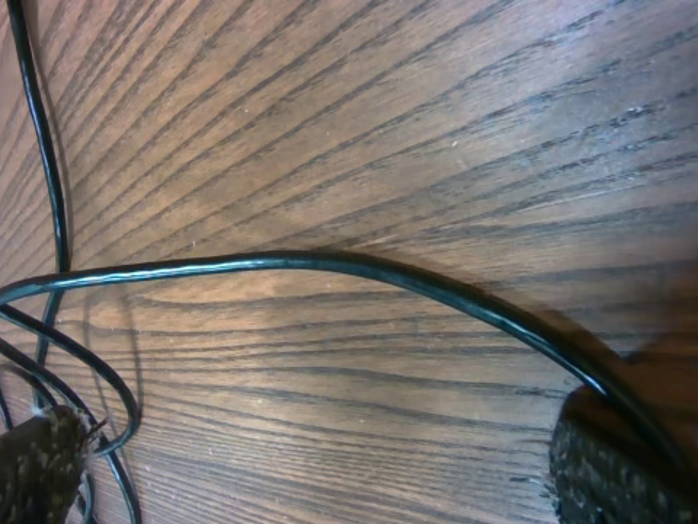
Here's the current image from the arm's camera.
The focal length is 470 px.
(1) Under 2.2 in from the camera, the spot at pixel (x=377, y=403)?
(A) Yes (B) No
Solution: B
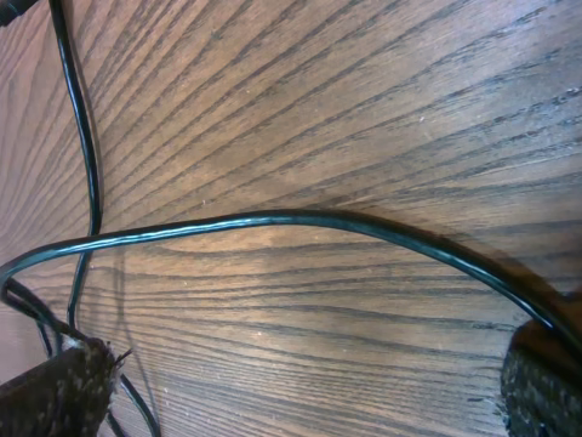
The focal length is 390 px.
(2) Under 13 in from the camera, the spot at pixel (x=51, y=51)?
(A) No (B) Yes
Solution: B
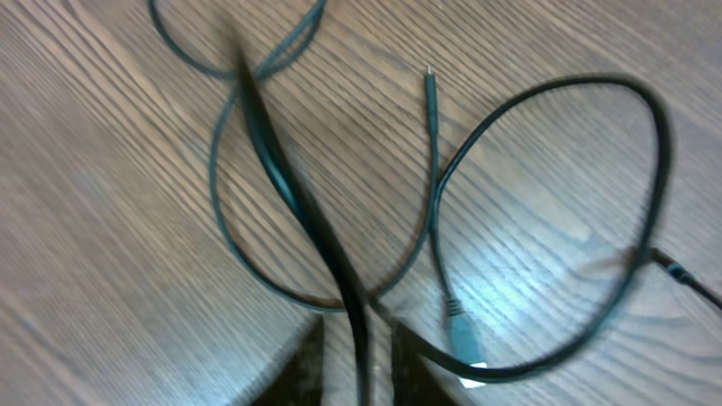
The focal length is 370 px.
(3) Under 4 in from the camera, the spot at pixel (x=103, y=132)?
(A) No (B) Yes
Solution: A
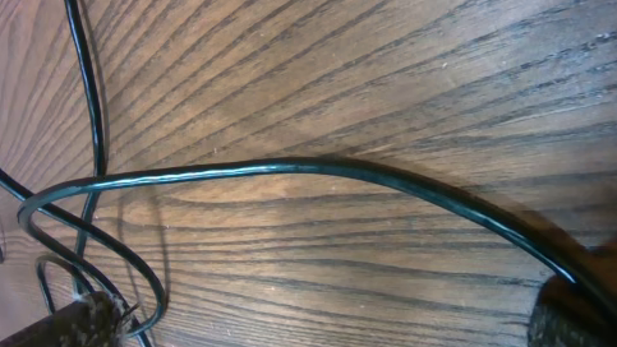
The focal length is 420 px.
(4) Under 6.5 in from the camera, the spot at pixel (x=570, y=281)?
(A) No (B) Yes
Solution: B
